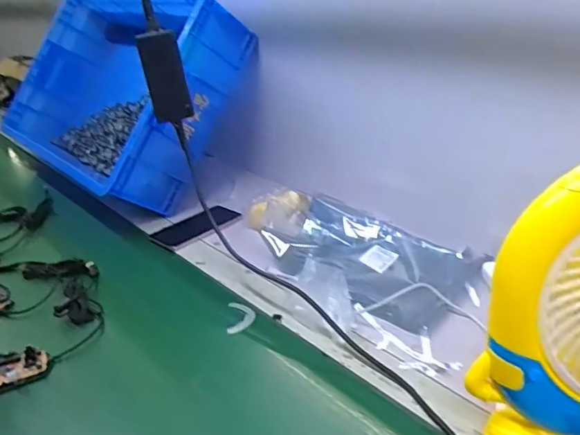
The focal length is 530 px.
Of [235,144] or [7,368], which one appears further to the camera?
[235,144]

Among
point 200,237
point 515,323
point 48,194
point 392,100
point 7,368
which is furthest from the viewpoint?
point 392,100

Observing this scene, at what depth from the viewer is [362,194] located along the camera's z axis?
3.878 ft

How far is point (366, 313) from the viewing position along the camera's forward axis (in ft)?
2.16

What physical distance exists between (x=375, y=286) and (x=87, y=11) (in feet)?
3.19

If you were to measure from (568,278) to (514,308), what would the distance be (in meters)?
0.05

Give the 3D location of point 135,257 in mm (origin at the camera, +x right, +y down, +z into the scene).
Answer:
(-228, 59, 786)

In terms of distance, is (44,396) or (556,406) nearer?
(556,406)

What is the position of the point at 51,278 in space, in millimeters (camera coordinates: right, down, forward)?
(-349, 89, 779)

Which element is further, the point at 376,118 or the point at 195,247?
the point at 376,118

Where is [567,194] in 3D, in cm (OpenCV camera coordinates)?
(20.7, -1.7, 39.7)

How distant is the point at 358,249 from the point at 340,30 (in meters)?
0.47

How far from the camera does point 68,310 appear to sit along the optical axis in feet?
2.33

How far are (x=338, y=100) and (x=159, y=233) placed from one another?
466 millimetres

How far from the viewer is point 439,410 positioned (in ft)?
1.72

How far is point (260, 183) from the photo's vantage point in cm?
109.0

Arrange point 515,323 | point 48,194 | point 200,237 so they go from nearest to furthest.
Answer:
point 515,323, point 200,237, point 48,194

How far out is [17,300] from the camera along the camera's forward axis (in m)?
0.75

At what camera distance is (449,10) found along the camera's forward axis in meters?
1.04

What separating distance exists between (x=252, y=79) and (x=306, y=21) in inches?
5.84

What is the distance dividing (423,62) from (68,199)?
0.74m

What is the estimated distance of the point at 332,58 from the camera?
3.490 feet

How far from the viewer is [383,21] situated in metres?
1.04
